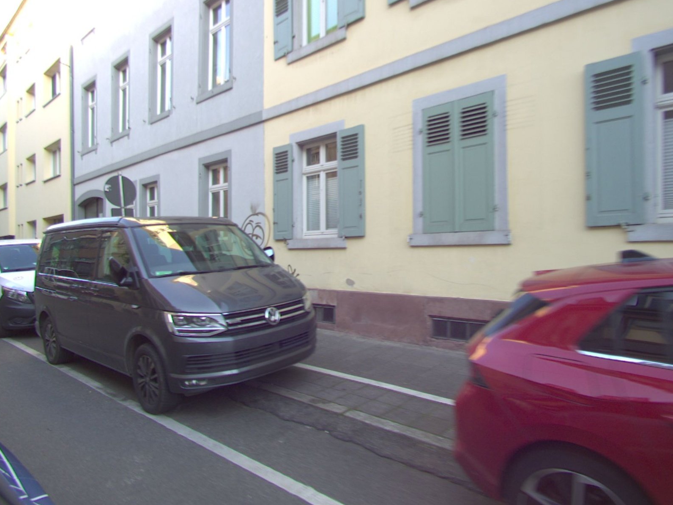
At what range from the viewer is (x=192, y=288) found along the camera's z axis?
155 inches

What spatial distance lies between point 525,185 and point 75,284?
18.4ft

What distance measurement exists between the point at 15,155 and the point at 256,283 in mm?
23563

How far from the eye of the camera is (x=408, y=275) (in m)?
6.30

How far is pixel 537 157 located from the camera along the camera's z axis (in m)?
5.07

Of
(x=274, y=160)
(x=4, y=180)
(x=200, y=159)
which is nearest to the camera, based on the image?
(x=274, y=160)

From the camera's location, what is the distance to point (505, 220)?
17.6ft

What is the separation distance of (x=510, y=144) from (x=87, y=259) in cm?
520

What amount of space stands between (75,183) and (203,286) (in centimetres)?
1456

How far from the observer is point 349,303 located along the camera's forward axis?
276 inches

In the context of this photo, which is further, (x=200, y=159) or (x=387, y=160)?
(x=200, y=159)

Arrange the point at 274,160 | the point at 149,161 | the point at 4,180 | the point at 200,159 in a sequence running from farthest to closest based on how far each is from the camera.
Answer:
the point at 4,180 > the point at 149,161 > the point at 200,159 > the point at 274,160

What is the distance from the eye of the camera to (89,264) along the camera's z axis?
496 cm

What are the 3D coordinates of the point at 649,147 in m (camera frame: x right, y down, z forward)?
(3.25, -1.06, 4.35)

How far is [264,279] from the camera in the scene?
4470mm

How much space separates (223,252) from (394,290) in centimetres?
274

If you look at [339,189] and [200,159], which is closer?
[339,189]

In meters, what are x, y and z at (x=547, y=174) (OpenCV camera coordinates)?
(2.52, -0.91, 5.01)

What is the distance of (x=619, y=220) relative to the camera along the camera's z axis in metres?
4.49

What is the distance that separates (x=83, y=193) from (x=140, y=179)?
15.3 ft

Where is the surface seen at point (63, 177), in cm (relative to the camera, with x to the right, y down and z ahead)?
(-1043, -279, 1620)

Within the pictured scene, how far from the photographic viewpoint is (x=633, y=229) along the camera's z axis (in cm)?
445

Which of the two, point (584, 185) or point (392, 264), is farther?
point (392, 264)
